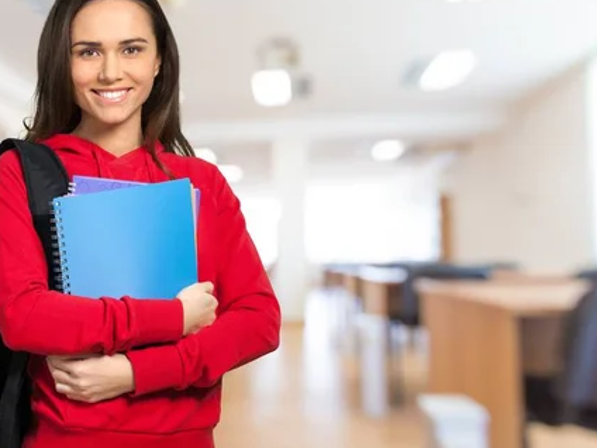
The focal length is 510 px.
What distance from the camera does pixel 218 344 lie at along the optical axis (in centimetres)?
59

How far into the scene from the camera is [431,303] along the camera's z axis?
244cm

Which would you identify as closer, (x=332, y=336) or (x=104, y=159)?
(x=104, y=159)

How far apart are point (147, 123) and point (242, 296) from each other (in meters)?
0.29

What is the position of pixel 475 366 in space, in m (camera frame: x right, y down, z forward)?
(0.63, 0.51, 1.86)

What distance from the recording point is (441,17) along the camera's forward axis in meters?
3.91

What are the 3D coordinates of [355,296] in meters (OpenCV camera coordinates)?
(0.47, 0.60, 4.25)

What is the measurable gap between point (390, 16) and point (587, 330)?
2994 mm

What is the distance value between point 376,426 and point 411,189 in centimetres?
864

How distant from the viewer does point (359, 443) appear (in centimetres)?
217

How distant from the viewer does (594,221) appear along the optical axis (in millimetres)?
4229

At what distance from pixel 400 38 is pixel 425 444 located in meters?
3.49

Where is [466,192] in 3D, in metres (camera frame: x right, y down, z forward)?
(2.56, -0.48, 8.03)

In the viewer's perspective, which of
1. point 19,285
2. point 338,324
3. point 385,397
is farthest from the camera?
point 338,324

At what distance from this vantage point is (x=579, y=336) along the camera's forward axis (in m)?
1.45

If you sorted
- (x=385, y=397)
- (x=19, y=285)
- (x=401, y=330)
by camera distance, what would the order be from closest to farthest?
(x=19, y=285), (x=385, y=397), (x=401, y=330)

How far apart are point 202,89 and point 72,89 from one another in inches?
20.6

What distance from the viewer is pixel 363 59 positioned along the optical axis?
15.1ft

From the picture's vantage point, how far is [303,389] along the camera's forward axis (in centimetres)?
286

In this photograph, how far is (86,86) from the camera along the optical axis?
64cm

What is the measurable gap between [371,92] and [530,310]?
434cm

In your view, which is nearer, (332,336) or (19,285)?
(19,285)

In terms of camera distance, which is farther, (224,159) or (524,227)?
(524,227)
